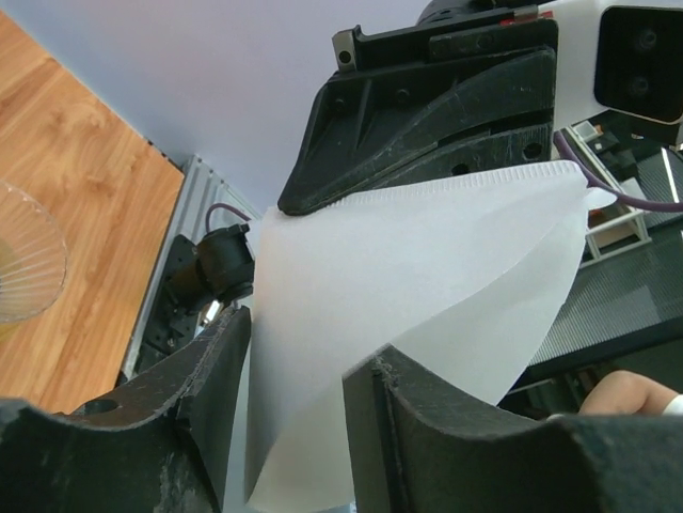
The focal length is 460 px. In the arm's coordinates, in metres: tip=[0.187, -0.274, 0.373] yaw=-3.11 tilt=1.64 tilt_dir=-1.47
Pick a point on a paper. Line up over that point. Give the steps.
Paper: pixel (428, 267)
Going straight down, the gripper lands at: (289, 314)
Gap right in the picture ~ 0.004 m
Gap up in the picture ~ -0.005 m (measured in the arm's xy plane; from this camera angle, the point appears above the landing spot)
Picture right, in the arm's axes = (cos(yaw), sin(yaw)) = (cos(-3.11), sin(-3.11)) = (-1.000, -0.032)
Picture up, in the arm's axes = (-sin(yaw), cos(yaw)) = (0.032, -1.000)
Move = gap right * picture right + gap up * picture up = 0.004 * (-1.000, -0.032) + (-0.005) * (0.032, -1.000) = (-0.004, 0.005) m
Goal = tip + move = (0.187, -0.274) + (-0.004, 0.005) = (0.183, -0.269) m
Length of the move = sqrt((-0.004)**2 + 0.005**2) = 0.006 m
Lined up already (within 0.02 m)? 0.006 < 0.02, so yes
